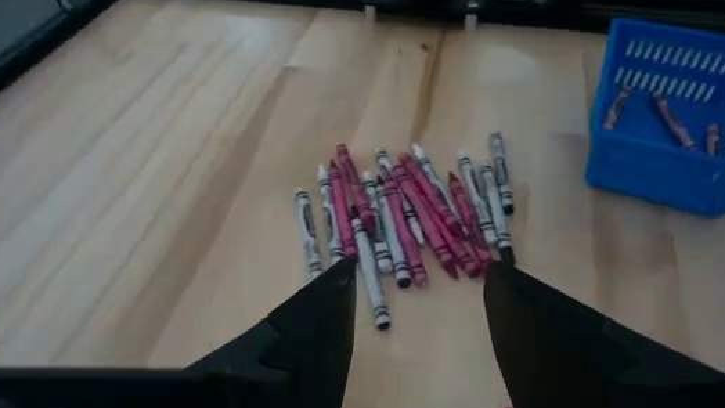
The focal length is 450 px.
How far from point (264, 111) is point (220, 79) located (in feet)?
0.230

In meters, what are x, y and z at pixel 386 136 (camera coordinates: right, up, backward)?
(0.020, 0.054, -0.361)

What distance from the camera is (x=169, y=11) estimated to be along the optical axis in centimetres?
52.0

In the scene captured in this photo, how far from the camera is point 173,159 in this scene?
357mm

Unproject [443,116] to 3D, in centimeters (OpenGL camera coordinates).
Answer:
(6.8, 7.3, -37.3)

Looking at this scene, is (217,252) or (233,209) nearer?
(217,252)

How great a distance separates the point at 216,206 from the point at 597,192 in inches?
10.65

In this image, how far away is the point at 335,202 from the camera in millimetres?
309

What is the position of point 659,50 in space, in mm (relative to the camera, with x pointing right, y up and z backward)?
(242, 125, -351)

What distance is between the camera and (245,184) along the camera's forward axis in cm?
33.5

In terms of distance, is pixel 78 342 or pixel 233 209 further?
pixel 233 209

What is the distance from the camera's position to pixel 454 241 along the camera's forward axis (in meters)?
0.281

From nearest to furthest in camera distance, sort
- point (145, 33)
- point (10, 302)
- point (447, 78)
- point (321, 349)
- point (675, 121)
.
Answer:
point (321, 349) < point (10, 302) < point (675, 121) < point (447, 78) < point (145, 33)

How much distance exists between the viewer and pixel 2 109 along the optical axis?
41.3 centimetres

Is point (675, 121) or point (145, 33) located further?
point (145, 33)

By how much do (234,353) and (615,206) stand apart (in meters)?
0.307

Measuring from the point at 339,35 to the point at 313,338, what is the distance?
1.461ft

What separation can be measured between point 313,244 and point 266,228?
0.037 meters

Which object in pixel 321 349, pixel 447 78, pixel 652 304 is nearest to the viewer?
pixel 321 349

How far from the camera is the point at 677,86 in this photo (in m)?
0.360

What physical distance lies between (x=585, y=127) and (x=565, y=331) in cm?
33.2

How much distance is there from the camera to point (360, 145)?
35.5 centimetres

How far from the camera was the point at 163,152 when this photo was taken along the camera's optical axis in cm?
36.4
